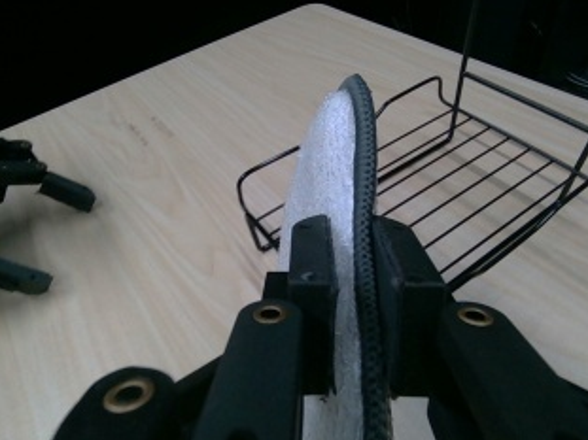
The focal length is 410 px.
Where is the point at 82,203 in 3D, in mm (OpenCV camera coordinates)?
(-175, -14, 345)

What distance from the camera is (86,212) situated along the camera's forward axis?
35.7 centimetres

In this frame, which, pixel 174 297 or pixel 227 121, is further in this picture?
pixel 227 121

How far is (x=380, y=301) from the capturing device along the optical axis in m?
0.082

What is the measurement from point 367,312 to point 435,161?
0.282m

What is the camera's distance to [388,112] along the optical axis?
0.394m

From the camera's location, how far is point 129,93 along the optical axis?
1.610 feet

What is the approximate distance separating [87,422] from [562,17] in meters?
1.545

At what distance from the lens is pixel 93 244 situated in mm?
331

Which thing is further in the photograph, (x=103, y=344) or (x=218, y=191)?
(x=218, y=191)

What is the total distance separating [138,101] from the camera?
1.561ft

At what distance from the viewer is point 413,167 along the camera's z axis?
0.337 m

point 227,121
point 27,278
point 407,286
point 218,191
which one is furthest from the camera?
point 227,121

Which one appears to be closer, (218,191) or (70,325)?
(70,325)

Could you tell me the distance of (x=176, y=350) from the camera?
10.15 inches

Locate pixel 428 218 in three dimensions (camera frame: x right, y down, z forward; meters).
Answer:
(0.099, -0.001, 0.298)

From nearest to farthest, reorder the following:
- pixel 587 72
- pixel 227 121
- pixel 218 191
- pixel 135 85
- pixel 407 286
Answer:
pixel 407 286 → pixel 218 191 → pixel 227 121 → pixel 135 85 → pixel 587 72

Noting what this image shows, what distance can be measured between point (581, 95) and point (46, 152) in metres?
1.622

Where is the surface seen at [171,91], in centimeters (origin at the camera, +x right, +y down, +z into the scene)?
(-14.2, -14.9, 48.0)

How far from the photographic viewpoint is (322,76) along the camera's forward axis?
18.02 inches

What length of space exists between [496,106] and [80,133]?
0.424 metres

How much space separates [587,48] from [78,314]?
71.57 inches

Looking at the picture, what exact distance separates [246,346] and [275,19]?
1.966 ft
